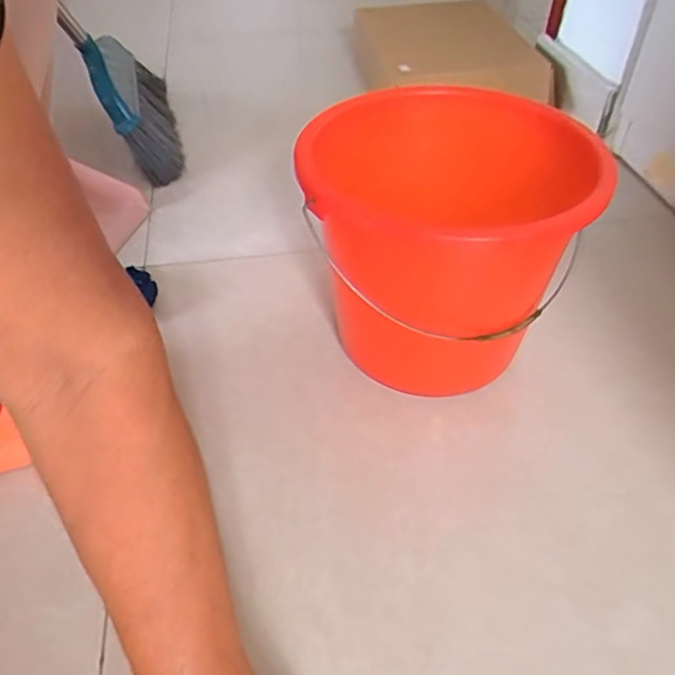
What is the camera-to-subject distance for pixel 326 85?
4.644ft

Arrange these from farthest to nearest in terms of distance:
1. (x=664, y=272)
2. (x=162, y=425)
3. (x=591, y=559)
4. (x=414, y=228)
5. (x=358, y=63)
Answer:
1. (x=358, y=63)
2. (x=664, y=272)
3. (x=591, y=559)
4. (x=414, y=228)
5. (x=162, y=425)

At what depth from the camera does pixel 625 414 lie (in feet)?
1.899

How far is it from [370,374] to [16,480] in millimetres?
332

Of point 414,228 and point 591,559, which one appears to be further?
point 591,559

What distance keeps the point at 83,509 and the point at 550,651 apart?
1.070 feet

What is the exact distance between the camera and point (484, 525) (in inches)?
19.28

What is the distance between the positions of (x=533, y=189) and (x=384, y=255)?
222 millimetres

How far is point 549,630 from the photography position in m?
0.429

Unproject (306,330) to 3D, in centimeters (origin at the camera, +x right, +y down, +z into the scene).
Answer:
(-3.3, -0.8, 65.2)

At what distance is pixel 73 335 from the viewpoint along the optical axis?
0.252m

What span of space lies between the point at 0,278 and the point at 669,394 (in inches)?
23.23

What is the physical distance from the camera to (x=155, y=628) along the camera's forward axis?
11.50 inches

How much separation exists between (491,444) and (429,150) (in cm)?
27.9

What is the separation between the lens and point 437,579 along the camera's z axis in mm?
453

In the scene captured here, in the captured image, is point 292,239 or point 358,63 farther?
point 358,63

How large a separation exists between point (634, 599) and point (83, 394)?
41.0 centimetres

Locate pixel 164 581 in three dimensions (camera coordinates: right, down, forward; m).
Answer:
(-0.082, 0.116, 0.290)

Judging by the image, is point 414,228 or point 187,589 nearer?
point 187,589

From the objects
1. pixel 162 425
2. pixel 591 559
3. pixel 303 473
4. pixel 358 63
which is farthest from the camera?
pixel 358 63

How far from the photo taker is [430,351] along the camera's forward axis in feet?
1.776

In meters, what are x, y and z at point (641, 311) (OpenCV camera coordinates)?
(0.341, -0.030, 0.685)

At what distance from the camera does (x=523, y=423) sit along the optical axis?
56.7 cm
